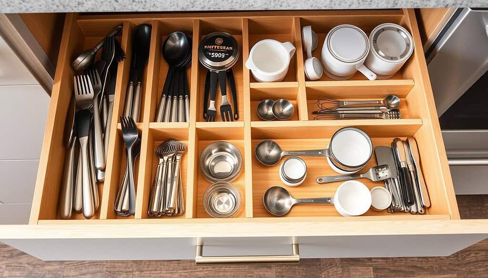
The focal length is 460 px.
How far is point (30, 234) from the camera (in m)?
0.742
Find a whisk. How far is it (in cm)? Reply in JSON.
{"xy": [359, 116], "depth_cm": 93.0}
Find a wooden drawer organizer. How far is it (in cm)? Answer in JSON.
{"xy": [249, 120], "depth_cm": 87.4}
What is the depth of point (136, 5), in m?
0.707
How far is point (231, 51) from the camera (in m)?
0.923
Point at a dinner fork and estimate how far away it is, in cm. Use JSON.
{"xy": [129, 143], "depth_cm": 86.9}
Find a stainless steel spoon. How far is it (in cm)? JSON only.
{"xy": [173, 60], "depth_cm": 96.2}
